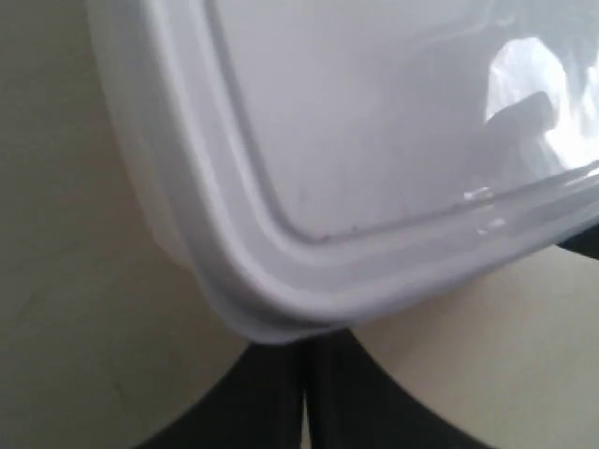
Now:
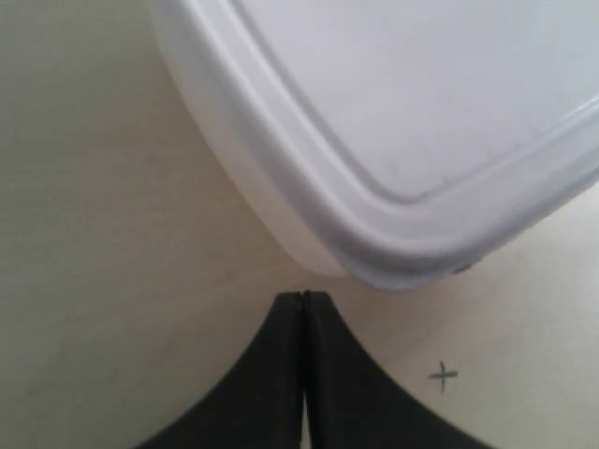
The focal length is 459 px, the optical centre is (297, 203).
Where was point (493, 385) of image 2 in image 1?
[346, 76]
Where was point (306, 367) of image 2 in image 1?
on the gripper
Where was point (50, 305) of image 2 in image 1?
out of view
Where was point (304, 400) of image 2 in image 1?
on the gripper
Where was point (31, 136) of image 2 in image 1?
out of view
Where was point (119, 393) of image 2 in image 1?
out of view
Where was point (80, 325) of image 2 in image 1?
out of view
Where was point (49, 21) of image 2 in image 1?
out of view
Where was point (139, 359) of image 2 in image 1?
out of view
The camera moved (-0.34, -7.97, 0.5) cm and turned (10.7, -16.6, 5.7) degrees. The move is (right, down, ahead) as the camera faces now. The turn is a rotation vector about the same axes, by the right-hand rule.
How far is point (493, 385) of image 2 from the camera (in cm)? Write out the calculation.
Match in image 1: (346, 76)
Lens distortion: small
Without the rotation = (346, 76) rotated by (-10.7, 16.6, -5.7) degrees = (475, 148)
Disparity in y = 148 − 385 = -237 px
Pixels from centre = 148 − 203 = -55 px
Depth = (focal length × move down − pixels from centre × move ahead) / disparity = (459 × (-7.97) − (-55) × 0.5) / (-237) = (-3658.23 − (-27.5)) / (-237) = -3630.73 / (-237) = 15.3 cm
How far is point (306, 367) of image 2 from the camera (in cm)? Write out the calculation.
Match in image 1: it moves with the camera, so can't triangulate
Estimated depth ≈ 9.9 cm
